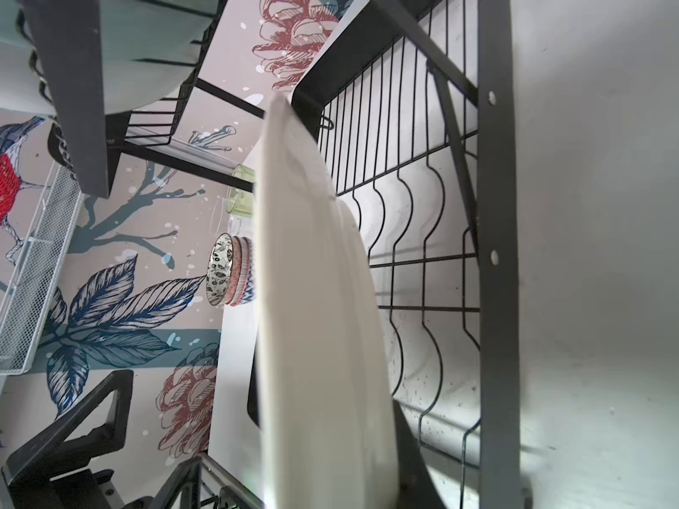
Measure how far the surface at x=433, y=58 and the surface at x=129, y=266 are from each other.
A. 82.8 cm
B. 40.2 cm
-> A.
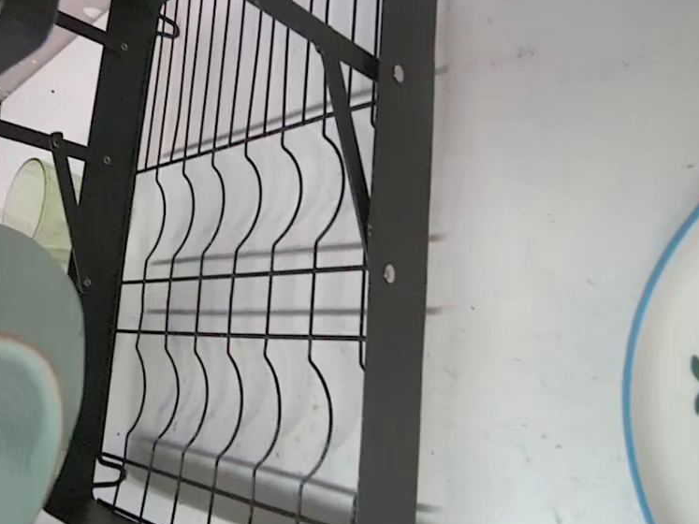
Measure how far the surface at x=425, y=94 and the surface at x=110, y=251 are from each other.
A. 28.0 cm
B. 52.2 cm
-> A.
